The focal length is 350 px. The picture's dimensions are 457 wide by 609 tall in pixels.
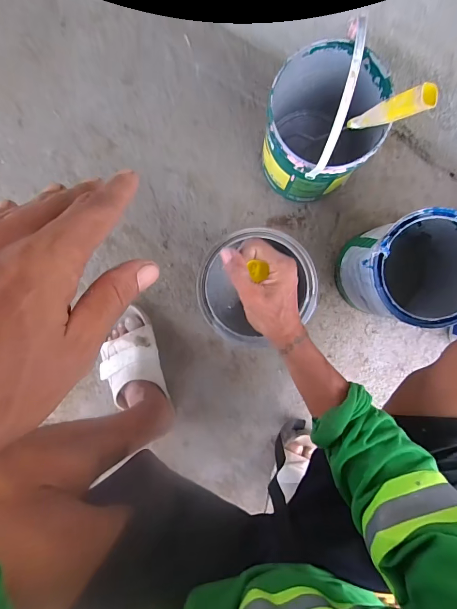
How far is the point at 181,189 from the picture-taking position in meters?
0.69

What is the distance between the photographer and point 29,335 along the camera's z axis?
5.00 inches

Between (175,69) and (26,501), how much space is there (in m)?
0.74

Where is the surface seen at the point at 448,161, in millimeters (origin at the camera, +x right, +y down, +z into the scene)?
(408, -265, 640)

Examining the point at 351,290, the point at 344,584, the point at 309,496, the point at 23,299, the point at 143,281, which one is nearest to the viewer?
the point at 23,299

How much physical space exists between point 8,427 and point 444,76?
0.64 meters

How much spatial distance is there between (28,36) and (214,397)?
0.80 meters

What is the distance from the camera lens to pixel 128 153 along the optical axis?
67.6cm

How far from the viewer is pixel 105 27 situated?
26.82 inches

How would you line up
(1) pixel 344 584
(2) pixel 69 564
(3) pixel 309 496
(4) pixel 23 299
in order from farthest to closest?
(3) pixel 309 496
(1) pixel 344 584
(2) pixel 69 564
(4) pixel 23 299

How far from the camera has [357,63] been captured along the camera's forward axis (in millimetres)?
387

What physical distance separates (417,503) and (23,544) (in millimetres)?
326

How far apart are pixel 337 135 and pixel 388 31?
0.659ft

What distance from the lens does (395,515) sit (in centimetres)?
31.1

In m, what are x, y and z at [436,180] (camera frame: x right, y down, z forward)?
(0.402, -0.239, 0.668)

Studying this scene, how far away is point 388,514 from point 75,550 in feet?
0.92

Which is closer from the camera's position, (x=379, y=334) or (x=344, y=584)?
(x=344, y=584)

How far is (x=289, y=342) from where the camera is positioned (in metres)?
0.38

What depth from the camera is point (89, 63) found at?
26.78 inches

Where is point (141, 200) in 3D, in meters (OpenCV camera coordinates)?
(-0.169, -0.202, 0.673)

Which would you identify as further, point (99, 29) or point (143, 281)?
point (99, 29)

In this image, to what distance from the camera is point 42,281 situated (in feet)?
0.44

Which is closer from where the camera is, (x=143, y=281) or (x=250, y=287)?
(x=143, y=281)
